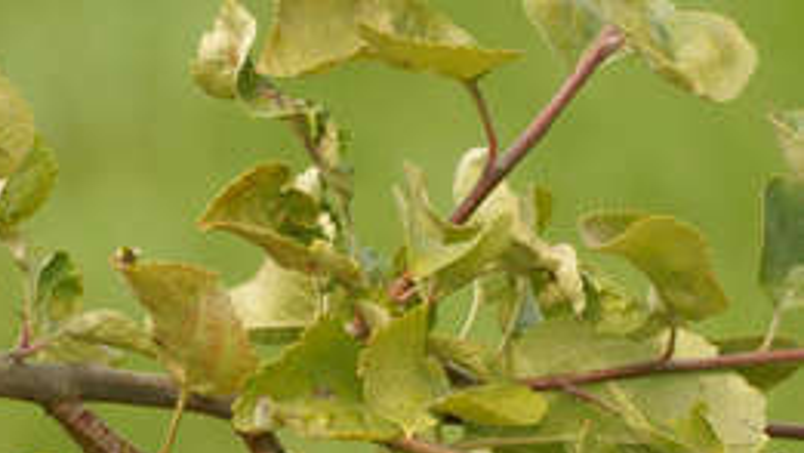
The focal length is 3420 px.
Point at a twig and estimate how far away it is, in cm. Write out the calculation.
Pixel: (522, 140)
Endpoints: (389, 294), (614, 26)
Size in the image = √((614 − 389)² + (294 − 26)²) = 350 px
Actual size ≈ 8.8 cm
Distance = focal length × actual size ÷ size in the image = 3420 × 8.8 ÷ 350 = 86.0 cm
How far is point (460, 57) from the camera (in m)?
0.819
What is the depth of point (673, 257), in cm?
83.9
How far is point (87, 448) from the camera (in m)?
0.855
